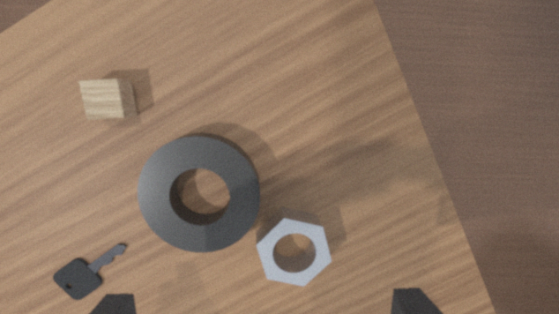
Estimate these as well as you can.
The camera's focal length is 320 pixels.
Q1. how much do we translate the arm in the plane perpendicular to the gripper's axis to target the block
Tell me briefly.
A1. Just 75 mm to the left and 82 mm up.

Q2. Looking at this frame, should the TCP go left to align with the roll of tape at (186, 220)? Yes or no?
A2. Yes.

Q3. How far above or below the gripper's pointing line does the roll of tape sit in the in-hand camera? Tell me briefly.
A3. Roughly 18 mm up.

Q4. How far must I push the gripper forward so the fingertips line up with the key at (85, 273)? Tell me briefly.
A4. Estimated 68 mm.

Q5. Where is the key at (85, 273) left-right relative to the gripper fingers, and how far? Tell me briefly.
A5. It's 111 mm to the left.

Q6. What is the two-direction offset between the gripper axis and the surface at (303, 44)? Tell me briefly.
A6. 22 mm to the right and 110 mm up.

